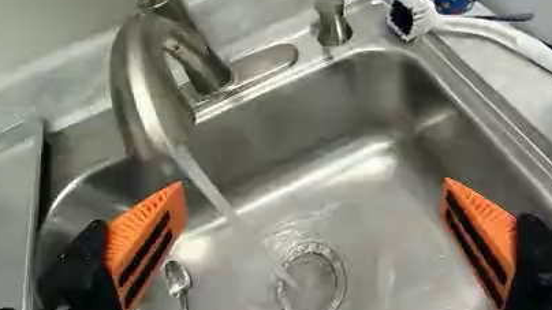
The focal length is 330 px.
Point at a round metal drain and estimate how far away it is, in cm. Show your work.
Position in the image: (312, 284)
Endpoints: (282, 270), (342, 300)
Apparent size = √((342 − 282)² + (300 − 270)²) = 67 px
Real size ≈ 10.3 cm
Depth = focal length × real size / apparent size = 330 × 10.3 / 67 = 50.7 cm
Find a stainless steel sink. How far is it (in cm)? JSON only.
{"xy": [421, 183], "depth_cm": 53.7}
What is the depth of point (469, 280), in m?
0.457
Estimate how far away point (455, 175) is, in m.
0.468
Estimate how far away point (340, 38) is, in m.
0.486
